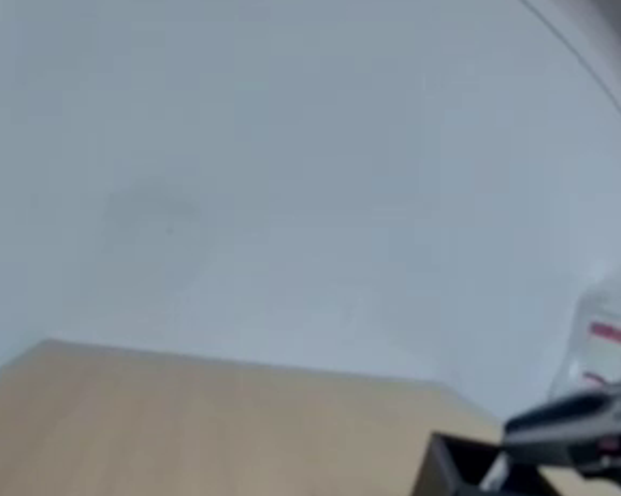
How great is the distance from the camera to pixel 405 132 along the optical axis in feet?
2.679

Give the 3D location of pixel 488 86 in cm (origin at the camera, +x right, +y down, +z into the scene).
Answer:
(49.3, -51.3, 89.7)

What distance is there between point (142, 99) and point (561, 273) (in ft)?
4.427

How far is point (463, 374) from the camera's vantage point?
0.869 meters

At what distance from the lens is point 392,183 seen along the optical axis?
80.6 cm

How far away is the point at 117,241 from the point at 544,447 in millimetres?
750

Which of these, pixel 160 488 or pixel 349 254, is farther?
pixel 349 254

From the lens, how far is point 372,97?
79.3 centimetres

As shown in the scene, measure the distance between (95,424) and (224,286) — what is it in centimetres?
39.3

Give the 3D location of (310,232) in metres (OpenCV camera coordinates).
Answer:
(0.000, -0.034, 0.750)

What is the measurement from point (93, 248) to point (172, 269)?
16.6cm

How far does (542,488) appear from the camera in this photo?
0.145 meters

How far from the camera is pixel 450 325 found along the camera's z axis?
85.5cm

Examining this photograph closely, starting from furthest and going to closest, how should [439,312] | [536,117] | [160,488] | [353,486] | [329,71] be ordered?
[536,117] > [439,312] > [329,71] > [353,486] > [160,488]

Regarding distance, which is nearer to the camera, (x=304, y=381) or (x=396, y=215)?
(x=304, y=381)

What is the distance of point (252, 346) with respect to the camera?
2.321 feet

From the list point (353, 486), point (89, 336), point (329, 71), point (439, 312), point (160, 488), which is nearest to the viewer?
point (160, 488)

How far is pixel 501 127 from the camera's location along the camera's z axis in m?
0.910

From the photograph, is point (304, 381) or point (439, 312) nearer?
point (304, 381)

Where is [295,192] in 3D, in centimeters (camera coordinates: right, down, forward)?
(-3.3, -12.1, 74.2)

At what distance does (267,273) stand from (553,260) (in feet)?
3.245

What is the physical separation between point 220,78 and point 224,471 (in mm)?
721

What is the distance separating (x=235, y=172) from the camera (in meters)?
0.708
